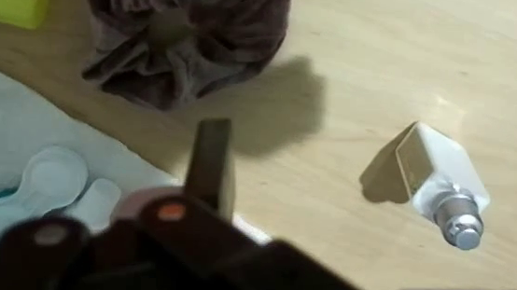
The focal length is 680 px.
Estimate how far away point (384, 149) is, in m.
0.363
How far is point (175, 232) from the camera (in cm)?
11.0
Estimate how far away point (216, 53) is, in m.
0.321
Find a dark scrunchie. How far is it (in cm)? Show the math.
Location: (188, 10)
Edges: (91, 13), (287, 24)
Apparent size = √((287 − 91)² + (24 − 13)²) = 196 px
True size ≈ 8.8 cm
Distance from the camera = focal length × true size / apparent size = 680 × 8.8 / 196 = 30.5 cm
